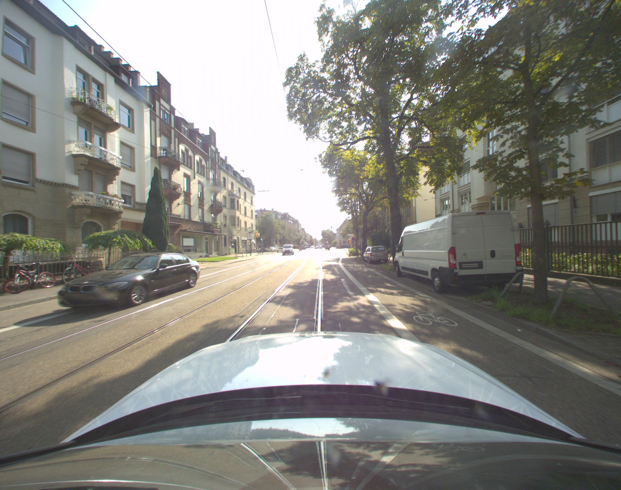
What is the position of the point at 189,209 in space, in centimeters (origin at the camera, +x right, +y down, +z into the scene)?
(-1647, -440, 3043)

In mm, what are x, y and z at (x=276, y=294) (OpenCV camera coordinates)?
(-1265, 1655, 7600)

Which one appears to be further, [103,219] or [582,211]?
[103,219]

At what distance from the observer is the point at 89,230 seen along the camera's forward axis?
17498 mm

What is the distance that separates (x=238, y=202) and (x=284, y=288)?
134 feet

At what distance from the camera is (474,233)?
6788mm

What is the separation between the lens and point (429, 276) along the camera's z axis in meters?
8.10

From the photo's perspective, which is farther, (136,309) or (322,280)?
(322,280)

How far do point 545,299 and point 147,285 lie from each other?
1006 centimetres

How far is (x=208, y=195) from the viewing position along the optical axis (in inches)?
1397

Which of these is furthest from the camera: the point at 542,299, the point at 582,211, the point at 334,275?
the point at 582,211

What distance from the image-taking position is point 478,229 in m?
6.80

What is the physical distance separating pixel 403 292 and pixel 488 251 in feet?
8.80

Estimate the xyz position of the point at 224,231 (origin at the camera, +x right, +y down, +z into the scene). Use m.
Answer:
(-15.99, -2.12, 40.90)

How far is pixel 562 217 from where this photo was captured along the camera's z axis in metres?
14.2

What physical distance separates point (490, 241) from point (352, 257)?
79.0 ft

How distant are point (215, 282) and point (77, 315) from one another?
4.91 metres

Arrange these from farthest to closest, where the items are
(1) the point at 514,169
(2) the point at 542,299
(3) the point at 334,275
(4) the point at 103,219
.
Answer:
(4) the point at 103,219, (3) the point at 334,275, (1) the point at 514,169, (2) the point at 542,299

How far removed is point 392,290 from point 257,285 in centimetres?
509

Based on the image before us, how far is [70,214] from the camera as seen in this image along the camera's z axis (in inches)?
617

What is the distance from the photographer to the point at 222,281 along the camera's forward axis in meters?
10.9

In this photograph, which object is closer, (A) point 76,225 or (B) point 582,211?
(B) point 582,211

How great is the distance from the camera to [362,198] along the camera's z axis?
29792 mm
